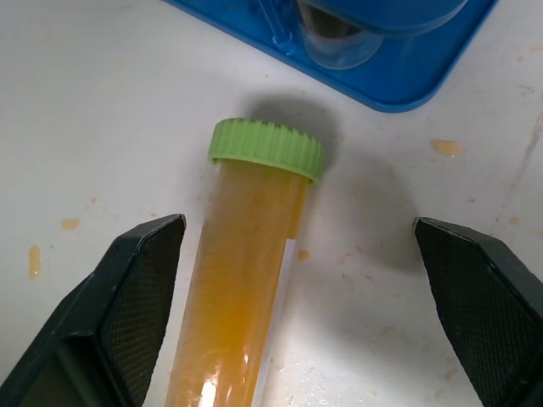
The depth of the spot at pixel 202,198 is 126 millimeters.
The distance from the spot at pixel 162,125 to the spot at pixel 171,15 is 48 millimeters.
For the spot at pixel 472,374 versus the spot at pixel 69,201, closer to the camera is the spot at pixel 472,374.
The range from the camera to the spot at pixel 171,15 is 140 millimeters.
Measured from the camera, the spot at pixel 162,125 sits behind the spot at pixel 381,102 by 23 millimeters.
